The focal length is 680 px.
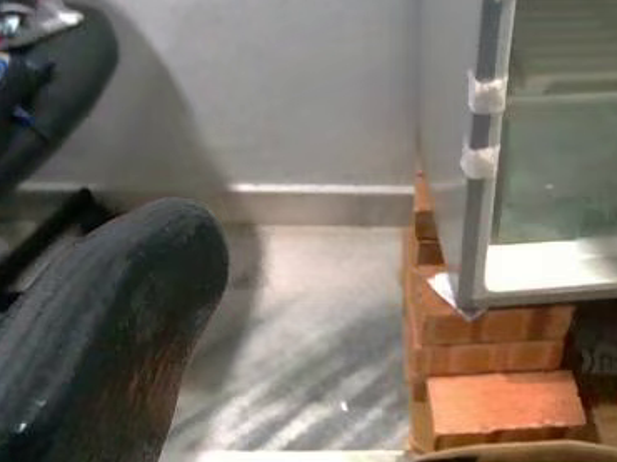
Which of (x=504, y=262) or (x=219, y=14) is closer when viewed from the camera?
(x=504, y=262)

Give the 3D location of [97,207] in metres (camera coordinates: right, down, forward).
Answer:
(-0.385, -0.044, 1.305)

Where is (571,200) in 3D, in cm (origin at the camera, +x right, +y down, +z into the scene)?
(33.2, -3.7, 83.7)

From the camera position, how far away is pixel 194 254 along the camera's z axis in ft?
0.304

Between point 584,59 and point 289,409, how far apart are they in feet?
2.032

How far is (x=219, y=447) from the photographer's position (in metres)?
0.962

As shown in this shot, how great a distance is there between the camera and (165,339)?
85mm

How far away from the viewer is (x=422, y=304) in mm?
883

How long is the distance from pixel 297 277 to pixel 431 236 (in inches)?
10.69

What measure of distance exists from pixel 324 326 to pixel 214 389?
19.5cm

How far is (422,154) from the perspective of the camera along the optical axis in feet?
3.542

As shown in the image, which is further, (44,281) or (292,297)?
(292,297)

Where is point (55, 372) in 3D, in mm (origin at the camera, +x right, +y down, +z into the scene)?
(-22, 13, 64)

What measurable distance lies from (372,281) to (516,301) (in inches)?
14.70

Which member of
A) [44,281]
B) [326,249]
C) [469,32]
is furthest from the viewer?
[326,249]

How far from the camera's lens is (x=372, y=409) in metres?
0.982

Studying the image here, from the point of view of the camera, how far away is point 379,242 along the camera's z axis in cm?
124.3

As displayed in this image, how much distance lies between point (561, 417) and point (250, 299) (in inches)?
20.96

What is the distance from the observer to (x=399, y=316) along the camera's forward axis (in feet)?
3.631

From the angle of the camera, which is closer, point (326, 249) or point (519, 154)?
point (519, 154)

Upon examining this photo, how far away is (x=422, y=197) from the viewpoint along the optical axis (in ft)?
3.417

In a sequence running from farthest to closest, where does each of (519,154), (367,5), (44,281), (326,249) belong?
(326,249)
(367,5)
(519,154)
(44,281)
